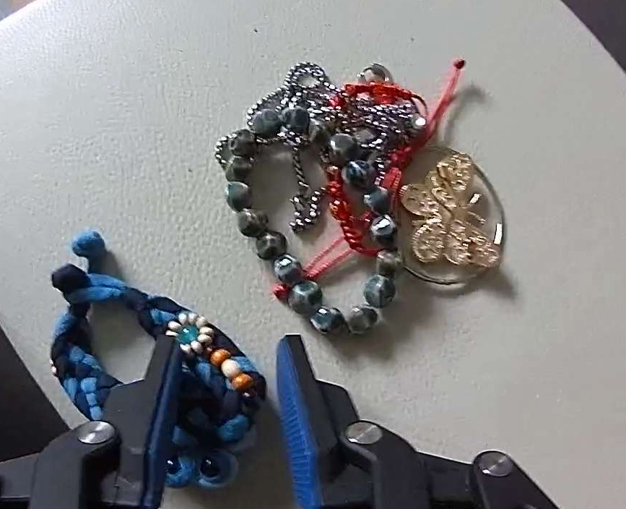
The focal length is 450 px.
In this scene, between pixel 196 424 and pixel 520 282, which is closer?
pixel 196 424

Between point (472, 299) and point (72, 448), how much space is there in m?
0.12

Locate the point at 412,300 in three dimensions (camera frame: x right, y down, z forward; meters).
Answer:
(0.033, 0.015, 0.142)

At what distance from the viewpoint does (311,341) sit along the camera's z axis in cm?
13.6

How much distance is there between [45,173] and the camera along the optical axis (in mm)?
140

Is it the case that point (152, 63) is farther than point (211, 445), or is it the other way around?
point (152, 63)

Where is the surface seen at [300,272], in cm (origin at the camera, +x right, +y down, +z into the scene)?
(-0.4, 0.6, 13.4)

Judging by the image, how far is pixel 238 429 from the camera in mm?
113

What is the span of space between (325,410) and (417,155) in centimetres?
9.8

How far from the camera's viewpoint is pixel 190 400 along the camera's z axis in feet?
0.38

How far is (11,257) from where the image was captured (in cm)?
13.2

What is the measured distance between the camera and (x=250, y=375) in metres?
0.12

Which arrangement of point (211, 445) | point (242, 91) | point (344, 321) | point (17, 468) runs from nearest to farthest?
point (17, 468), point (211, 445), point (344, 321), point (242, 91)

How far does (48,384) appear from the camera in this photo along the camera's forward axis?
12.2cm

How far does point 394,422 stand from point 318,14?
157 millimetres

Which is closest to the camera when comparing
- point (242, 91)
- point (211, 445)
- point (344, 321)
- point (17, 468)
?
point (17, 468)

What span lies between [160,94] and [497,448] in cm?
17.4

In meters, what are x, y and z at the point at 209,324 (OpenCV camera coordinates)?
(-0.030, 0.021, 0.126)

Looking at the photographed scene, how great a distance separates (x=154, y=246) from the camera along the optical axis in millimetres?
138

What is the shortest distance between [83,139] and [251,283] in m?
0.08

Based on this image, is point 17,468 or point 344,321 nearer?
point 17,468

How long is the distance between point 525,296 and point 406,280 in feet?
0.15

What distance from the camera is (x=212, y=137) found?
5.89 inches
